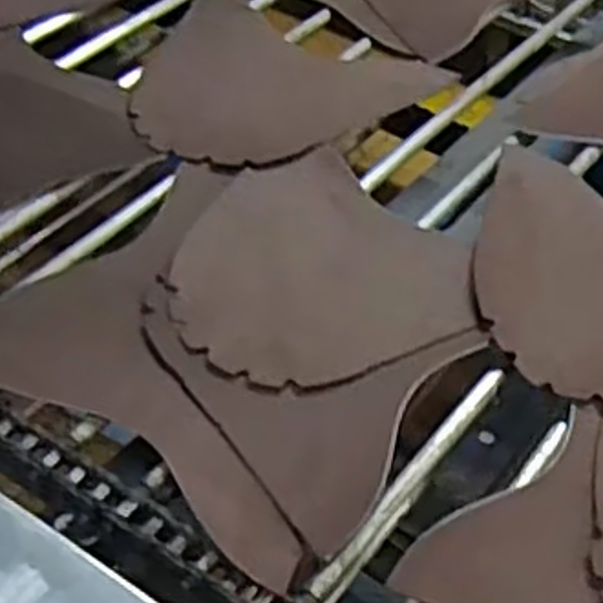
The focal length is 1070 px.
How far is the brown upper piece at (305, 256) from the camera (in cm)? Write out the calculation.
Edges: (165, 272), (469, 272)
True span: about 20.8 cm
Span in the image = 469 - 165 = 304 px
Distance from the camera = focal length * true span / span in the image = 1070 * 20.8 / 304 = 73.2 cm
